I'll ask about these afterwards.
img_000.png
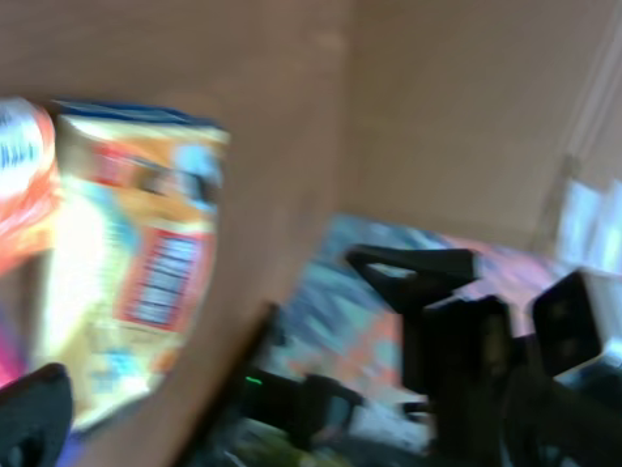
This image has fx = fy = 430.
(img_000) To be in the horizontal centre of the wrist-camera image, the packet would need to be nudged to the right.
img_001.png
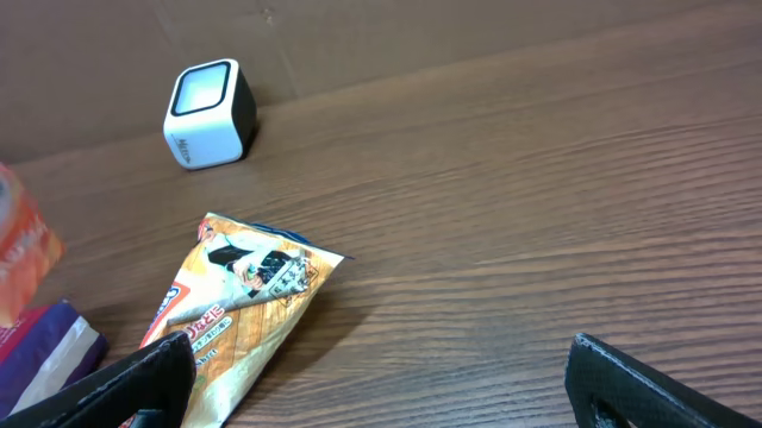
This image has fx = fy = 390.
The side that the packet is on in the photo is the left.
